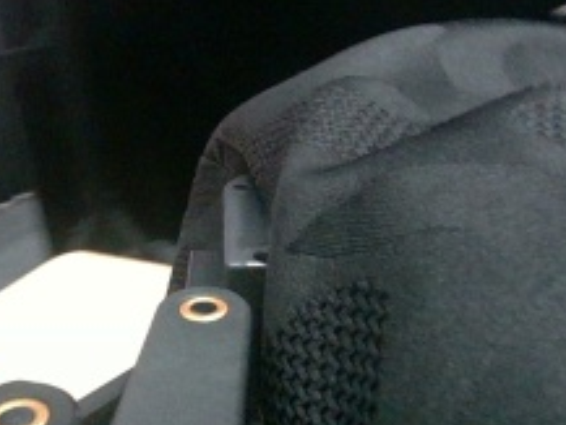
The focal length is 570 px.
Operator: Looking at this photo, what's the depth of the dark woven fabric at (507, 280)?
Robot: 7 cm
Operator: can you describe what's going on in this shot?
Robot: a dark fabric item with textured patches fills the right side, with a small flat grey piece showing by its edge. dark parts with copper-coloured rings, probably the gripper, come in at the lower left. there's a bright white area on the left, and the background is mostly black.
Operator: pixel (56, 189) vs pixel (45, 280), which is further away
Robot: pixel (56, 189)
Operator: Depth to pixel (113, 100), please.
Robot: 138 cm
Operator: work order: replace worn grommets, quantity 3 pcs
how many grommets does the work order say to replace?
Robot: the work order says to replace 3 pcs.
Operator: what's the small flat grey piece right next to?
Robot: it's right next to the dark patterned fabric.
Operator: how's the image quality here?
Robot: dim, soft and a bit grainy
